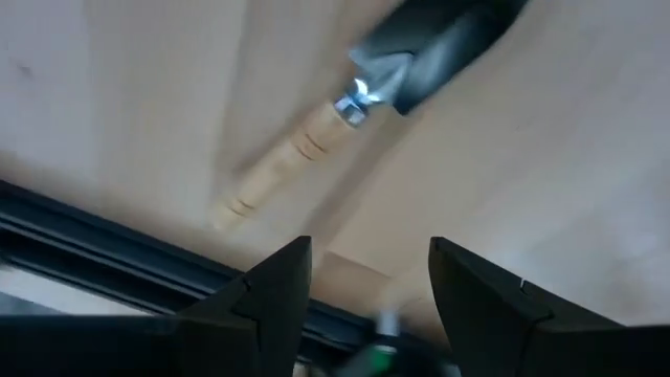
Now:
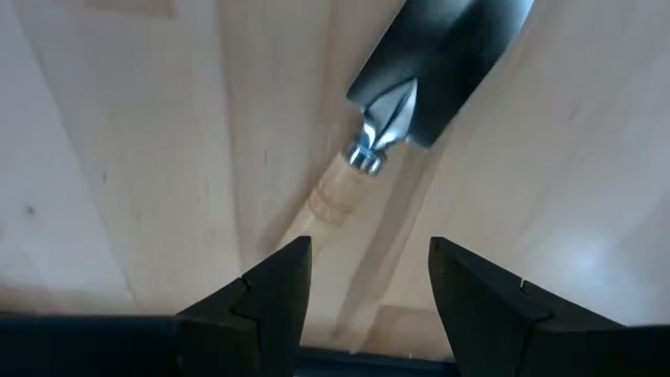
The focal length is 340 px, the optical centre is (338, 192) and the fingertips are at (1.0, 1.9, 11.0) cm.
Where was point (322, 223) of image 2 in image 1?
[299, 156]
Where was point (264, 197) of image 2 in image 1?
[251, 122]
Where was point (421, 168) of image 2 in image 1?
[395, 131]
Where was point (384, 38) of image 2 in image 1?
[395, 12]
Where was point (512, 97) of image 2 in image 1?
[480, 95]
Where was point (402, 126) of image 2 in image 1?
[387, 92]
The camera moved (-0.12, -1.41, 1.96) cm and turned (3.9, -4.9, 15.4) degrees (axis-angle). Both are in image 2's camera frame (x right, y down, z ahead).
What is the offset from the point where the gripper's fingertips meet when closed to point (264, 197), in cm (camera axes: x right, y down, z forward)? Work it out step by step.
In image 1: (251, 122)
Lens distortion: small
Corrected for the turn = (251, 122) rotated by (-3.9, 4.9, -15.4) degrees = (270, 168)
Disparity in y = 168 - 197 = -29 px
Pixels from centre = 168 - 192 = -24 px
Depth = (focal length · move down - pixels from centre · move ahead) / disparity = (340 · (-1.41) - (-24) · 1.96) / (-29) = (-479.4 - (-47.04)) / (-29) = -432.36 / (-29) = 14.9 cm
Right of the camera = (x - centre x) · depth / focal length = (264 - 338) · 14.9 / 340 = -3.2 cm
Down from the camera = (y - centre y) · depth / focal length = (197 - 192) · 14.9 / 340 = 0.2 cm
Offset = (right, down, depth) - fingertips = (-3.2, 0.2, 14.9) - (1.0, 1.9, 11.0) = (-4.2, -1.7, 3.9) cm
Between the fingers? no
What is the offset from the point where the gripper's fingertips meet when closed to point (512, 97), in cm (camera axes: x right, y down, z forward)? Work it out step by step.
In image 1: (480, 95)
Lens distortion: small
Corrected for the turn = (480, 95) rotated by (-3.9, 4.9, -15.4) degrees = (483, 78)
Disparity in x = 483 - 512 = -29 px
Pixels from centre = 483 - 338 = 145 px
Depth = (focal length · move right - pixels from centre · move ahead) / disparity = (340 · (-0.12) - 145 · 1.96) / (-29) = (-40.8 - 284.2) / (-29) = -325 / (-29) = 11.2 cm
Right of the camera = (x - centre x) · depth / focal length = (512 - 338) · 11.2 / 340 = 5.7 cm
Down from the camera = (y - centre y) · depth / focal length = (97 - 192) · 11.2 / 340 = -3.1 cm
Offset = (right, down, depth) - fingertips = (5.7, -3.1, 11.2) - (1.0, 1.9, 11.0) = (4.7, -5.0, 0.2) cm
Between the fingers? no
